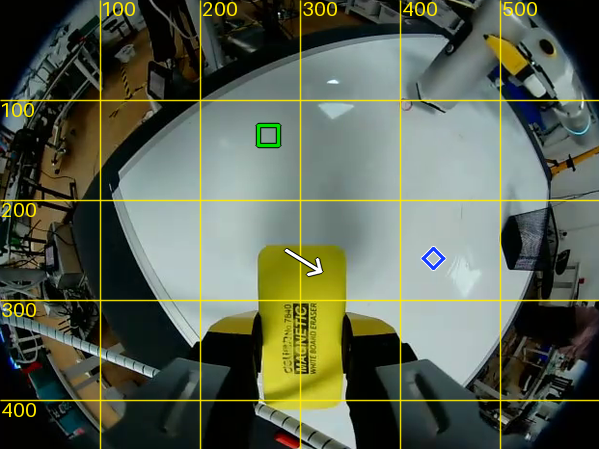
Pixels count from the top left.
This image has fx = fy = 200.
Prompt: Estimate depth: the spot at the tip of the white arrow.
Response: 102 millimetres.

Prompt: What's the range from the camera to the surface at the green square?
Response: 199 millimetres.

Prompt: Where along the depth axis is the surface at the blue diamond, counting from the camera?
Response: 190 millimetres.

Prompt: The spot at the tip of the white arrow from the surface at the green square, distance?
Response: 159 millimetres.

